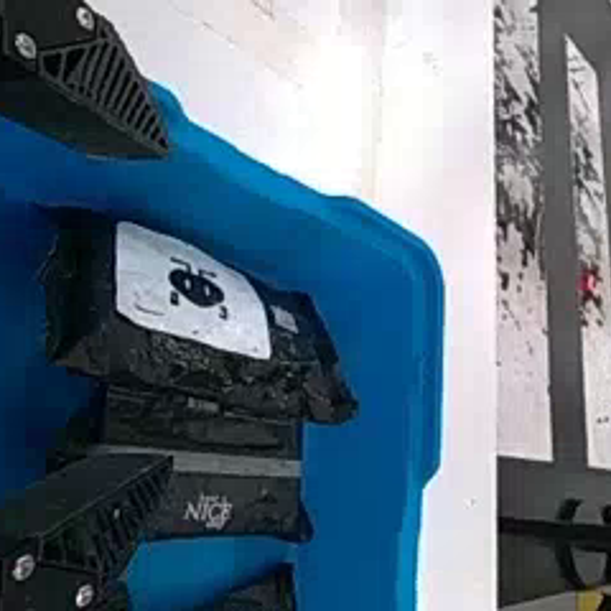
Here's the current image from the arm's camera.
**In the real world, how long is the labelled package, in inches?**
5.1 in

